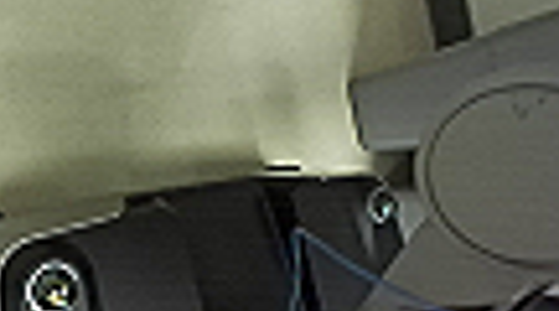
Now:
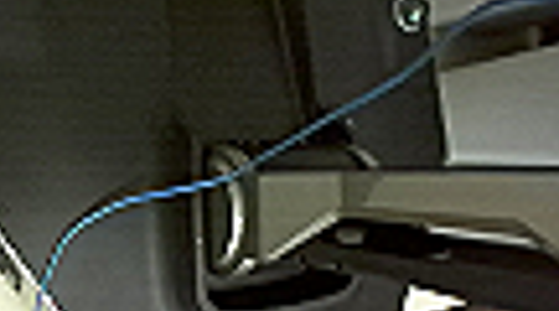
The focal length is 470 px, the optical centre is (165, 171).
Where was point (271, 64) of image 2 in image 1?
[277, 280]
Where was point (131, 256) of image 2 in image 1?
out of view
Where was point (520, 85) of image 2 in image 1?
hidden
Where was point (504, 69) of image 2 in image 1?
hidden
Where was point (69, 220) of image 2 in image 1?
out of view
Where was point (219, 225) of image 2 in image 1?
out of view
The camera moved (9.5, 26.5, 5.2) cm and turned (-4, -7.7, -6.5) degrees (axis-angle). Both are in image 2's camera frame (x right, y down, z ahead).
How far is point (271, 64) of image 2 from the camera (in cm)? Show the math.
Match in image 1: (277, 280)
Lens distortion: small
Corrected for the turn = (277, 280) rotated by (4, 7.7, 6.5) degrees = (332, 265)
Parallax in y = 265 − 64 = 201 px
Pixels from centre = 265 − 171 = 94 px
Depth = (focal length × move down − pixels from centre × move ahead) / parallax = (470 × 26.5 − 94 × 5.2) / 201 = (12455 − 488.8) / 201 = 11966.2 / 201 = 59.5 cm
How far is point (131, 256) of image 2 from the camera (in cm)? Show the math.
Match in image 1: out of view, so can't triangulate
Depth ≈ 45.0 cm
